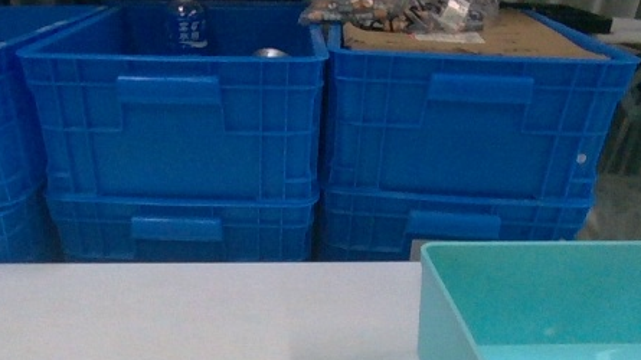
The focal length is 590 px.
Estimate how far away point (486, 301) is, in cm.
48.5
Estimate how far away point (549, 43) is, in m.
0.730
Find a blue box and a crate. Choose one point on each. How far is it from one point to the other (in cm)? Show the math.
Blue box: pixel (437, 123), depth ≈ 63.9 cm
Crate: pixel (141, 121), depth ≈ 60.9 cm
Difference in the image plane ≈ 31.7 cm
Depth difference = 63.9 - 60.9 = 3.0 cm
Total distance = sqrt(difference in the image plane^2 + depth difference^2) = sqrt(31.7^2 + 3.0^2) = 31.8 cm
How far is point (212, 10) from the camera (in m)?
0.936
